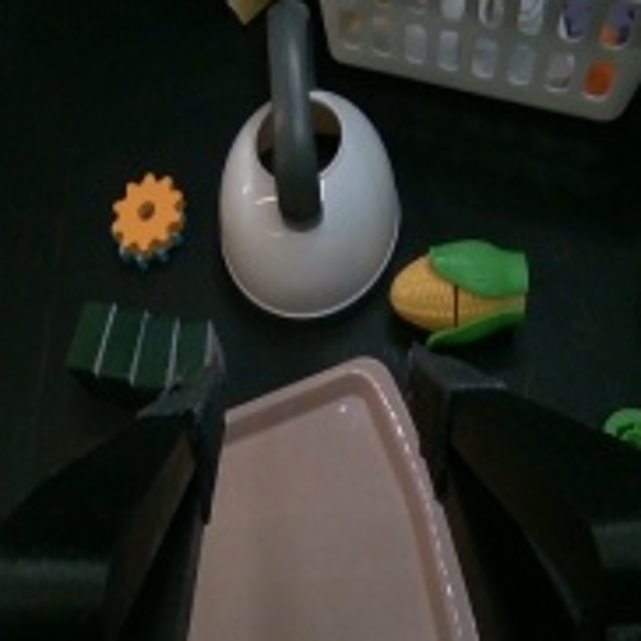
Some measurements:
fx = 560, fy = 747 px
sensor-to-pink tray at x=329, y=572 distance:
30.7 cm.
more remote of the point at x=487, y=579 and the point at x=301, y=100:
The point at x=301, y=100.
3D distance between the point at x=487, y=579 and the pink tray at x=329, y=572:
20.8 cm.
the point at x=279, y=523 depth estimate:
32.0 cm.
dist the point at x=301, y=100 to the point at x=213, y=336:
11.5 cm.
